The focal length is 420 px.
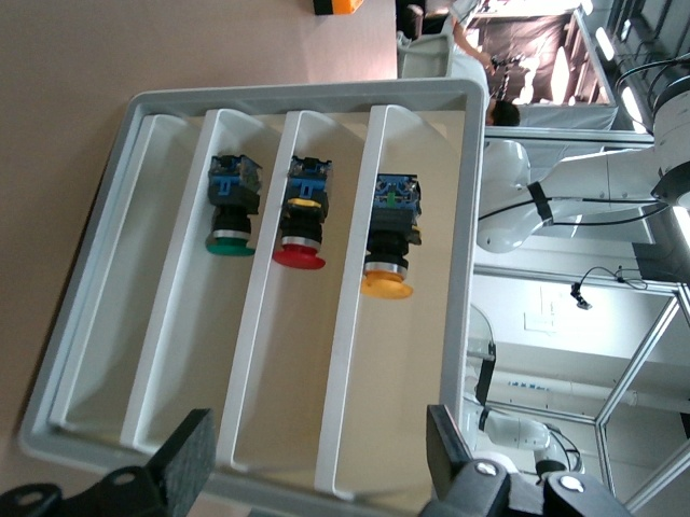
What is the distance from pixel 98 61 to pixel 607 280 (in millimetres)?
1903

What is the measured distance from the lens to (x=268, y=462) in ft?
0.847

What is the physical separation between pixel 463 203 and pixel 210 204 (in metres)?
0.192

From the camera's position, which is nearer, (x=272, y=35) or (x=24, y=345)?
(x=24, y=345)

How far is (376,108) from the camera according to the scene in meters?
0.287

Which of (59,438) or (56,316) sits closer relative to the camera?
(59,438)

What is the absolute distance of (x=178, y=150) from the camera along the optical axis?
13.87 inches

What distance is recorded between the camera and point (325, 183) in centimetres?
29.5

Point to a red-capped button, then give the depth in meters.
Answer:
(299, 255), 0.288 meters

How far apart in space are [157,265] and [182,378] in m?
0.095

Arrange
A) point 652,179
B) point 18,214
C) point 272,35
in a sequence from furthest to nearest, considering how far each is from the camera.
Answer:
point 652,179
point 272,35
point 18,214

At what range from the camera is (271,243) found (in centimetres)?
28.5

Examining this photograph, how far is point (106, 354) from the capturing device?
315 millimetres

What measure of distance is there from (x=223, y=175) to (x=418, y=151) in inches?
5.89

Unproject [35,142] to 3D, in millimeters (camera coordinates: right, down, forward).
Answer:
(-214, -82, 282)

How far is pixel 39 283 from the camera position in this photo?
0.296 meters

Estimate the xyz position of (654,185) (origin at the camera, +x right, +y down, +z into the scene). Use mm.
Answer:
(481, -122, 649)

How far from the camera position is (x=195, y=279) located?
0.314m
